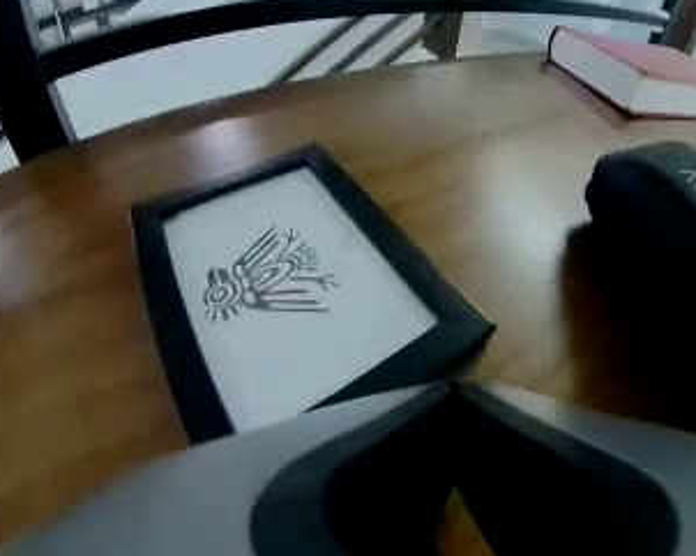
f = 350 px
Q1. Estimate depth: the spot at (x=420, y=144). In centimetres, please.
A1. 22.6 cm

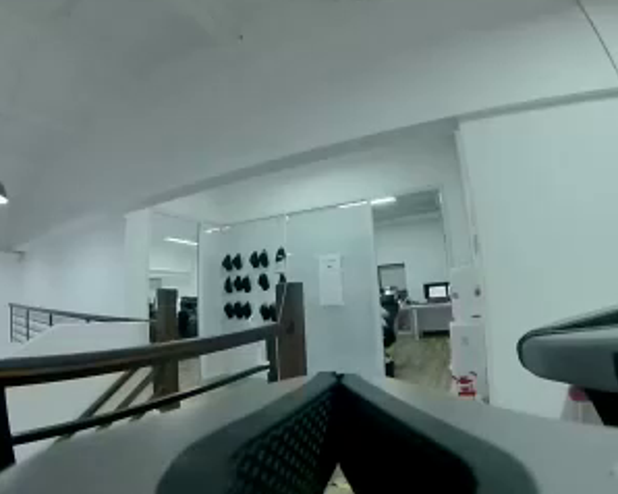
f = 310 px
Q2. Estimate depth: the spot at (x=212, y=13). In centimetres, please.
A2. 220.0 cm

